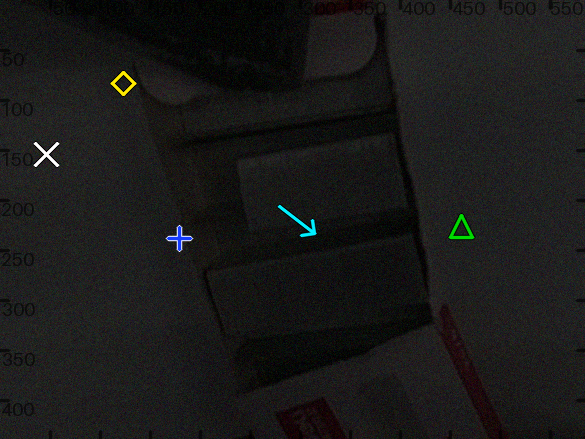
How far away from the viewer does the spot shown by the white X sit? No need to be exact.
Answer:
About 13 cm
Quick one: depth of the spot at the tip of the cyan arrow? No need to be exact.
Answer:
About 12 cm
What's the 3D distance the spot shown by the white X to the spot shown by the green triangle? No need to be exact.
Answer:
About 7 cm
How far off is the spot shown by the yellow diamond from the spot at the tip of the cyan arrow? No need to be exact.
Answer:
About 4 cm
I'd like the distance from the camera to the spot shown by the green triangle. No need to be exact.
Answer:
About 12 cm
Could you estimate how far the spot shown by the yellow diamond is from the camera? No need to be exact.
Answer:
About 12 cm
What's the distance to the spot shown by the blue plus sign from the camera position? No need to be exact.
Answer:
About 13 cm
